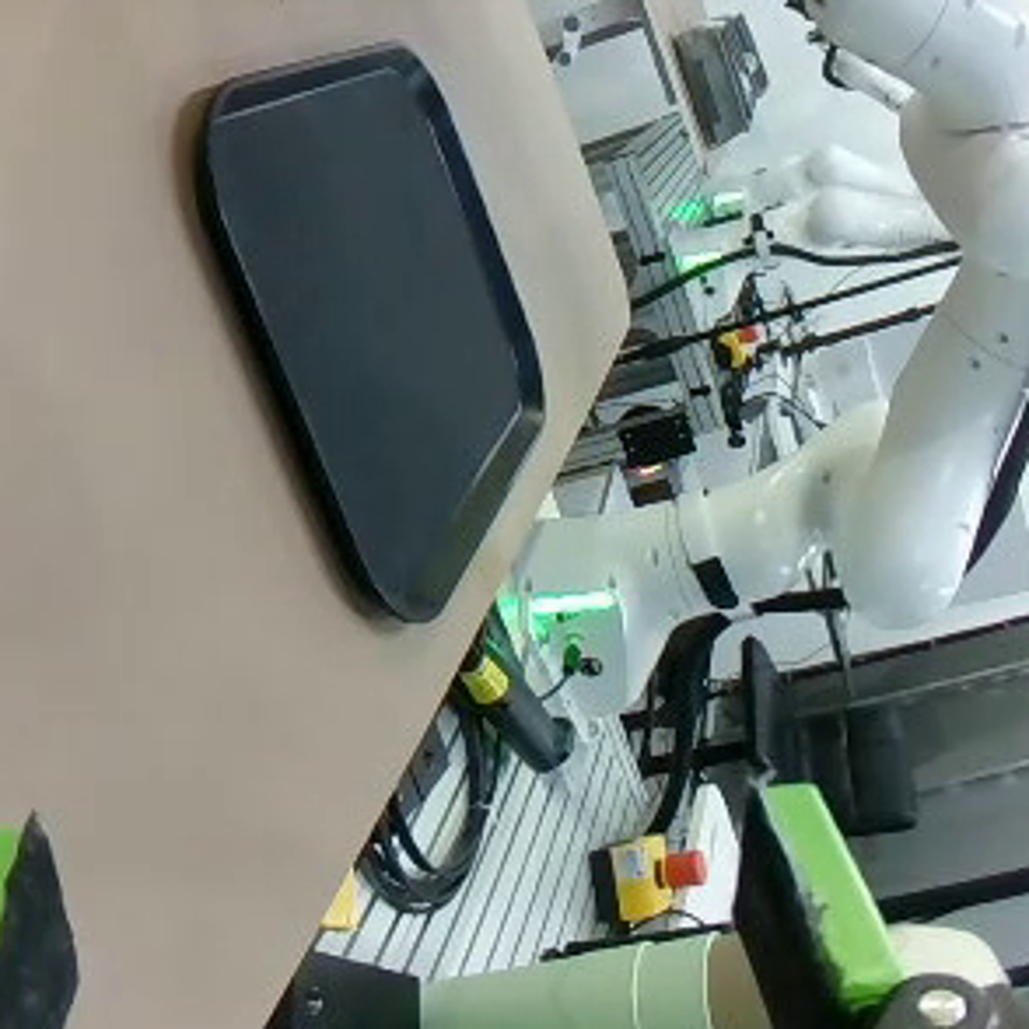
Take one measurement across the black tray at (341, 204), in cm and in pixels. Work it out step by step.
Actual size ≈ 28.6 cm
Opposite edges: (290, 68), (472, 553)
Size in pixels = √((472 - 290)² + (553 - 68)²) = 518 px
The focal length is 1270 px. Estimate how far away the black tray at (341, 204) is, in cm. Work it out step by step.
Depth = focal length × actual size / size in pixels = 1270 × 28.6 / 518 = 70.1 cm
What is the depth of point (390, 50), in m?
0.836
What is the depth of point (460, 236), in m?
0.892
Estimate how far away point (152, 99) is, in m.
0.530
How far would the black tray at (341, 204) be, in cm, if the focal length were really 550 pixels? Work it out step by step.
Depth = focal length × actual size / size in pixels = 550 × 28.6 / 518 = 30.4 cm
